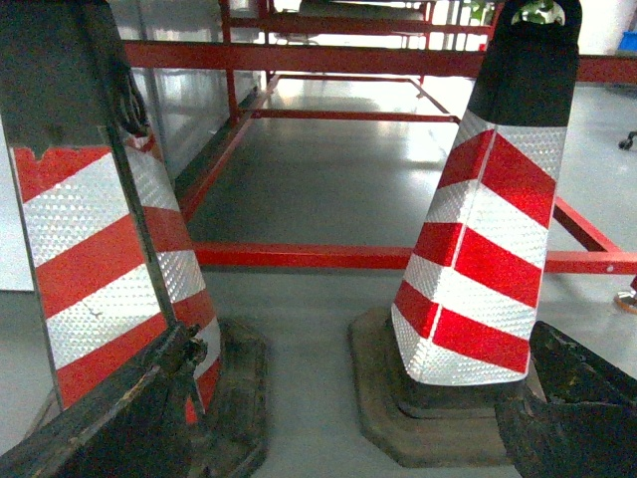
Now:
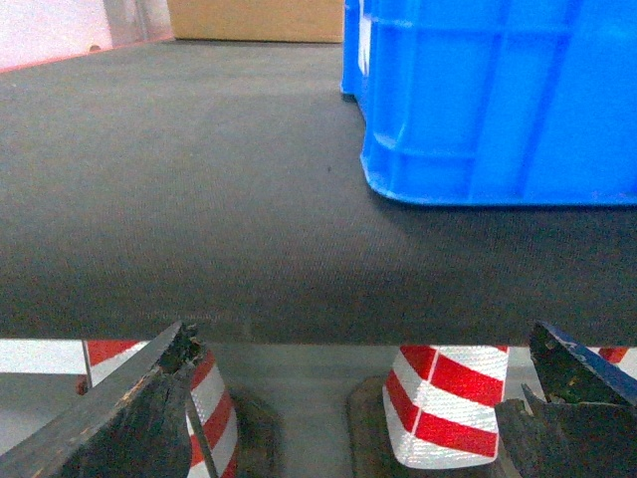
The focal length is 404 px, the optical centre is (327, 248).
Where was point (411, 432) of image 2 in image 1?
[428, 338]
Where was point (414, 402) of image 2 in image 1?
[433, 299]
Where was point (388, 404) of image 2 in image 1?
[398, 319]
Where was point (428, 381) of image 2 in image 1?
[451, 267]
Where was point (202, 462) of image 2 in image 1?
hidden
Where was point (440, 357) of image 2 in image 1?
[468, 232]
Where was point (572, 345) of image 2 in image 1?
on the gripper
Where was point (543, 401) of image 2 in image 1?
on the gripper
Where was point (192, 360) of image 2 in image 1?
on the gripper
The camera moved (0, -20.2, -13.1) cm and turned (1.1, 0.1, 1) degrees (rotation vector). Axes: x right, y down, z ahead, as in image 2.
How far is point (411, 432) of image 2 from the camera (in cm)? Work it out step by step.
Match in image 1: (428, 338)
Lens distortion: small
Without the rotation = (428, 338) rotated by (-1.1, -0.1, -1) degrees = (429, 344)
Parallax in y = 344 - 432 = -88 px
Pixels from centre = 344 - 248 = 96 px
Depth = (focal length * move down - pixels from centre * move ahead) / parallax = (404 * (-20.2) - 96 * (-13.1)) / (-88) = (-8160.8 - (-1257.6)) / (-88) = -6903.2 / (-88) = 78.4 cm
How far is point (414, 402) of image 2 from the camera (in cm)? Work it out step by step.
Match in image 1: (433, 299)
Lens distortion: small
Without the rotation = (433, 299) rotated by (-1.1, -0.1, -1) degrees = (433, 305)
Parallax in y = 305 - 402 = -97 px
Pixels from centre = 305 - 248 = 57 px
Depth = (focal length * move down - pixels from centre * move ahead) / parallax = (404 * (-20.2) - 57 * (-13.1)) / (-97) = (-8160.8 - (-746.7)) / (-97) = -7414.1 / (-97) = 76.4 cm
